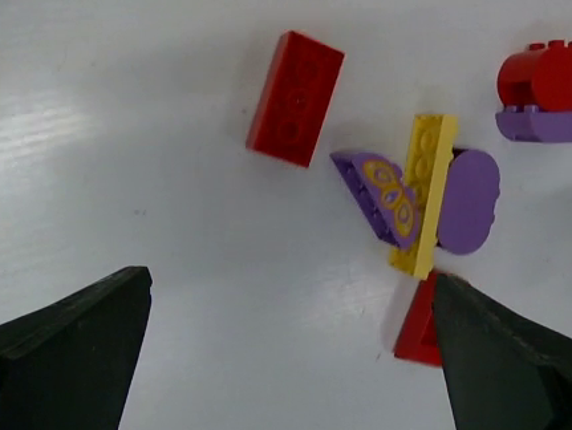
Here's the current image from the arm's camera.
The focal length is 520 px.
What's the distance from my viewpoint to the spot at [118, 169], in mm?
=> 270 millimeters
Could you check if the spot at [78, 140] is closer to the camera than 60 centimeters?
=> yes
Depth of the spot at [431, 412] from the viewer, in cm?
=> 36.0 centimeters
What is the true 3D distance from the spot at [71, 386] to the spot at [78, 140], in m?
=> 0.183 meters
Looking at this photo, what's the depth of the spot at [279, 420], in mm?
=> 324 millimeters
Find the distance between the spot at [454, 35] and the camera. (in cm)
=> 31.5 centimeters
